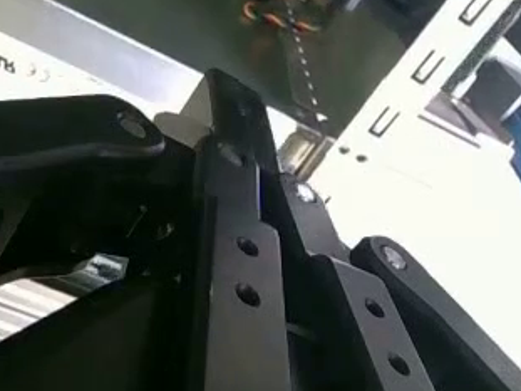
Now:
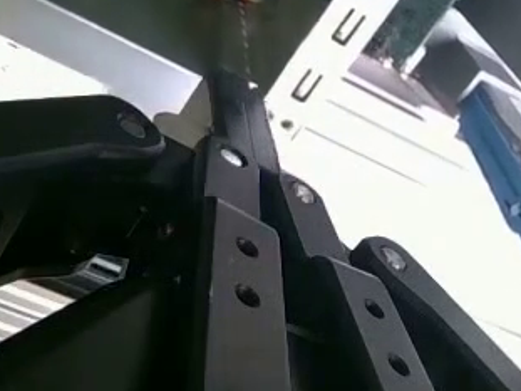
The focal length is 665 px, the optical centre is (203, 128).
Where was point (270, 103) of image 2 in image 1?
[347, 136]
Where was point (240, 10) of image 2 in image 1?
[295, 37]
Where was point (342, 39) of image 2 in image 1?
[421, 78]
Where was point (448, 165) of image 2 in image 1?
[483, 181]
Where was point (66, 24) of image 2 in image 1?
[148, 61]
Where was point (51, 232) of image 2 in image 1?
on the gripper
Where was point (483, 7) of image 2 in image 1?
out of view
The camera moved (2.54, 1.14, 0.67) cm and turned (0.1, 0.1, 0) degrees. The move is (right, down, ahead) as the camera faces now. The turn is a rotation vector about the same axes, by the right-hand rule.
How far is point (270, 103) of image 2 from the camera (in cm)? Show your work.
In image 1: (347, 136)
Lens distortion: small
With the camera's turn undone = (347, 136) rotated by (-0.1, -0.1, 0) degrees = (346, 137)
Parallax in x = 346 − 270 = 76 px
Pixels from centre = 346 − 203 = 143 px
Depth = (focal length × move right − pixels from centre × move ahead) / parallax = (665 × 2.54 − 143 × 0.67) / 76 = (1689.1 − 95.81) / 76 = 1593.29 / 76 = 21.0 cm
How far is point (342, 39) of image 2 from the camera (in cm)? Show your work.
In image 1: (421, 78)
Lens distortion: small
With the camera's turn undone = (421, 78) rotated by (-0.1, -0.1, 0) degrees = (420, 79)
Parallax in x = 420 − 342 = 78 px
Pixels from centre = 420 − 203 = 217 px
Depth = (focal length × move right − pixels from centre × move ahead) / parallax = (665 × 2.54 − 217 × 0.67) / 78 = (1689.1 − 145.39) / 78 = 1543.71 / 78 = 19.8 cm
